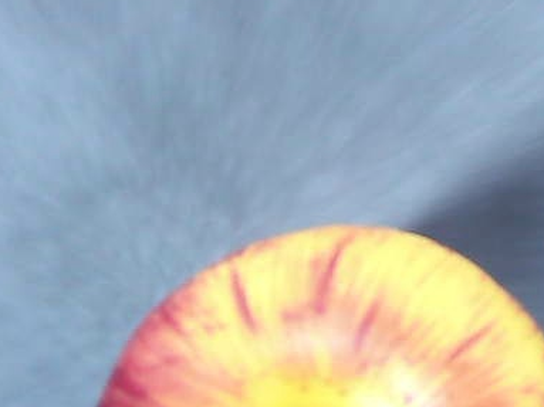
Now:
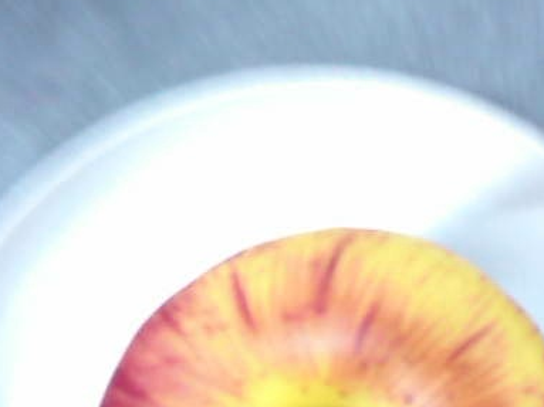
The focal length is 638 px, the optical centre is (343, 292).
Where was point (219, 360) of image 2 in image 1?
moved
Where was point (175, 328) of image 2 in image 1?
moved
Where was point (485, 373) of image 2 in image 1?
moved
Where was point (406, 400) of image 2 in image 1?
moved
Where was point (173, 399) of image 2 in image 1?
moved
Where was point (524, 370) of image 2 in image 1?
moved
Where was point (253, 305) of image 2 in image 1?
moved
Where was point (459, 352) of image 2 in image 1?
moved
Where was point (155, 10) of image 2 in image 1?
out of view
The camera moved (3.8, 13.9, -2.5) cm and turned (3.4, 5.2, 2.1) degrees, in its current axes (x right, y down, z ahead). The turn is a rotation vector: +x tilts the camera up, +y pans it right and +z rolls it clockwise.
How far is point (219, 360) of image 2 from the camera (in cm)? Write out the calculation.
In image 1: it moved, so can't triangulate
Estimated depth ≈ 8.7 cm
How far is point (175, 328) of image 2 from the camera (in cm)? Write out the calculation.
In image 1: it moved, so can't triangulate
Estimated depth ≈ 9.1 cm
